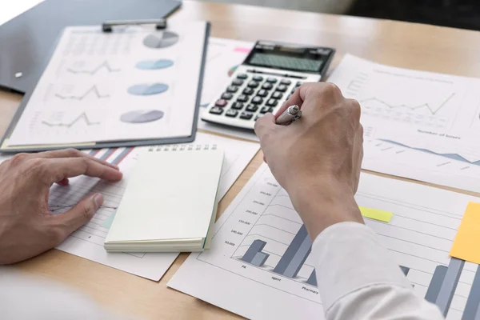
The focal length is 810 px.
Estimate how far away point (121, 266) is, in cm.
74.8
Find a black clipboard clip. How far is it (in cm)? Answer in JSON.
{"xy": [134, 22], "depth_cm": 111.5}
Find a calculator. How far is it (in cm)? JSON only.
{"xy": [267, 81], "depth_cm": 94.1}
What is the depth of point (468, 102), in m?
0.890
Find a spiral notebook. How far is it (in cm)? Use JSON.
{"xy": [169, 201], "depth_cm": 79.1}
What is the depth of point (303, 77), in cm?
94.4
